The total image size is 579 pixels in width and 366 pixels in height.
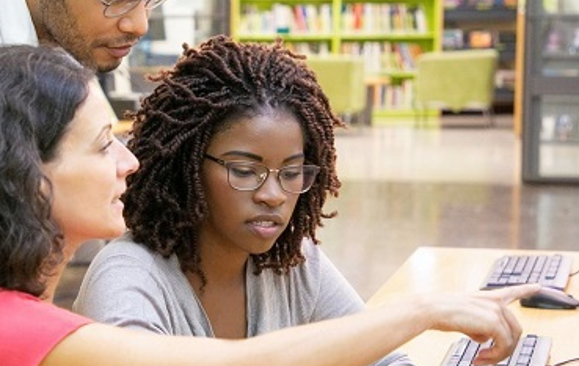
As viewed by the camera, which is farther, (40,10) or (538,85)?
(538,85)

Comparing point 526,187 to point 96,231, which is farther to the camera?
point 526,187

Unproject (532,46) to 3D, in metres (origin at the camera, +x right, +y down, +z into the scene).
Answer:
(1.65, -0.93, 9.63)

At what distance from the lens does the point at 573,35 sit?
959cm

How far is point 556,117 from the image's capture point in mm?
9726

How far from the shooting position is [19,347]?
4.10ft

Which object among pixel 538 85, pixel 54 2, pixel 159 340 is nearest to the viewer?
pixel 159 340

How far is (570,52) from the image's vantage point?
9.62m

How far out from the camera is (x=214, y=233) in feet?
6.69

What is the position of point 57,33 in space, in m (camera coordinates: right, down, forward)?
(-0.32, -0.21, 1.95)

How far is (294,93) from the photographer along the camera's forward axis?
210 centimetres

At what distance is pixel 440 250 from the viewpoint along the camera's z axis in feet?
12.4

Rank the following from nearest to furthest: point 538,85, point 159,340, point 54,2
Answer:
point 159,340 < point 54,2 < point 538,85

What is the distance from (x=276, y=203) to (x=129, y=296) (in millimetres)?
260

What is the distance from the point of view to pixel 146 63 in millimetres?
10498

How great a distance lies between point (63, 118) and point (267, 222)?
64 cm

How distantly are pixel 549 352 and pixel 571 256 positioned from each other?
1130mm

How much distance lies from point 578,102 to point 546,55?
39 centimetres

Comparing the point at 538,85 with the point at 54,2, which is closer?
the point at 54,2

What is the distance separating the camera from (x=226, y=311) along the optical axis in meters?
2.06

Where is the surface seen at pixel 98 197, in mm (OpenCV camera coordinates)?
(-194, 14, 1421)

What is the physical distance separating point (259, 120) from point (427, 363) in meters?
0.67
